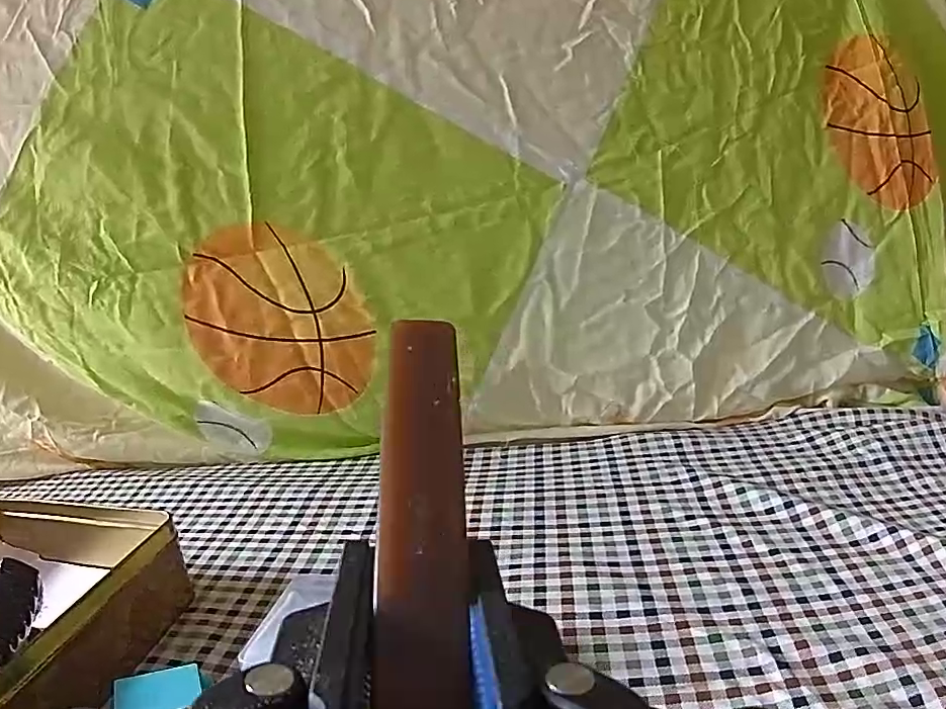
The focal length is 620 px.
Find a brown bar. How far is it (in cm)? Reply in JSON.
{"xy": [423, 580], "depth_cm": 10.7}
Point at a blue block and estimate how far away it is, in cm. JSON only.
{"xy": [153, 694], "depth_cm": 21.5}
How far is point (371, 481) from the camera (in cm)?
47.9
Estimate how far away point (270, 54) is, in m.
0.420
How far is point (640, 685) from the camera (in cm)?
22.9
